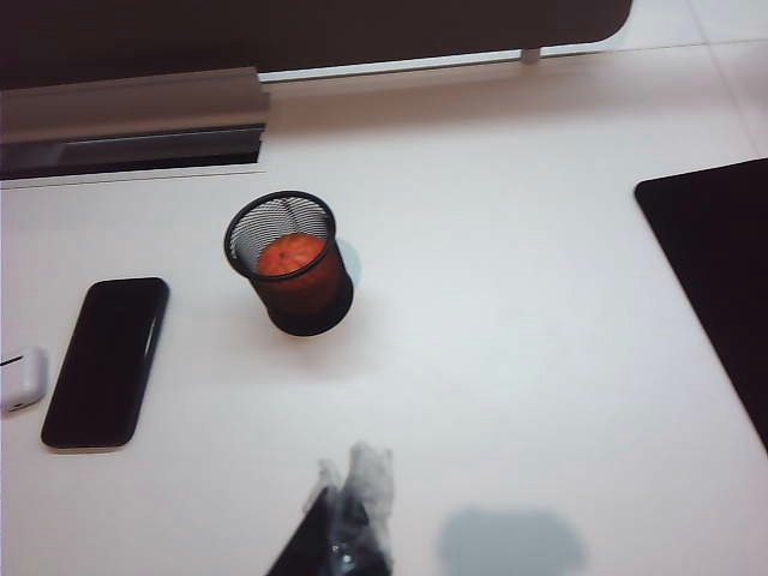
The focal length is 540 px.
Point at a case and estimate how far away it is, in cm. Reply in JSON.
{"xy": [22, 379], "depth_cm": 48.7}
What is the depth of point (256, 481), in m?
0.429
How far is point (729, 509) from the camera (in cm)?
37.6
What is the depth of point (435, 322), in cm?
48.8
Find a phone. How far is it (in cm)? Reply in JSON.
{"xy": [106, 361], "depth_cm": 49.6}
